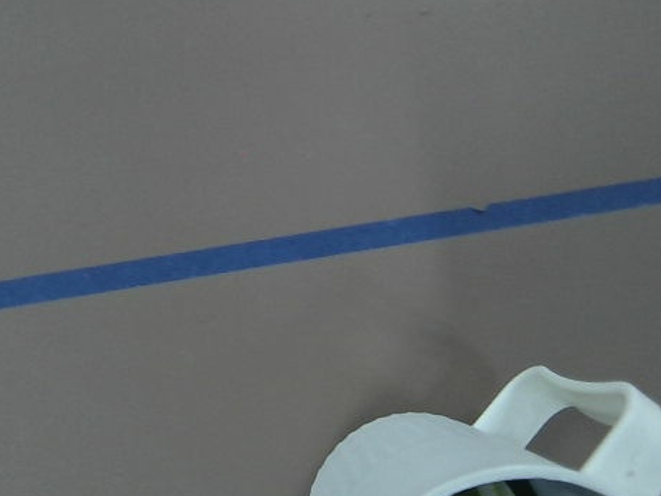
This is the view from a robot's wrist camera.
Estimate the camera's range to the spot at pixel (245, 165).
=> 24.4 centimeters
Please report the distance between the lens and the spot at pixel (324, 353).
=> 24.1 centimeters
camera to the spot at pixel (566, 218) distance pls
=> 25.4 centimeters
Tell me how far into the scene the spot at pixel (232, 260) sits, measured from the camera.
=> 24.0 centimeters
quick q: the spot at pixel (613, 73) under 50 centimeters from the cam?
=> yes
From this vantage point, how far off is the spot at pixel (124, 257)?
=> 23.6 centimeters
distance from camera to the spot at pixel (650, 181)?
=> 25.9 centimeters
